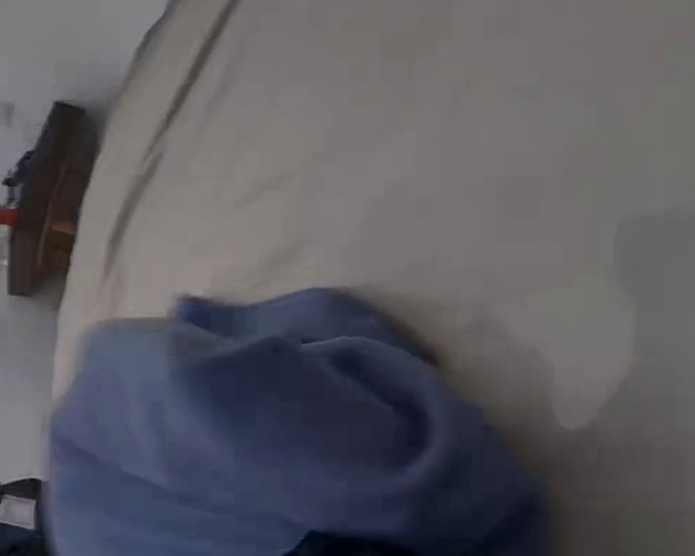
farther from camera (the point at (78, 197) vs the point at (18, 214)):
The point at (78, 197)
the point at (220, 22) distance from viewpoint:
1.1 feet
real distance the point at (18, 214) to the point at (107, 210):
3.8 feet
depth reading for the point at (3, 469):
4.7 feet
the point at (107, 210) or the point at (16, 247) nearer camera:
The point at (107, 210)
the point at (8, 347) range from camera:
5.4 feet
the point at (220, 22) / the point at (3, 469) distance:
7.6 feet
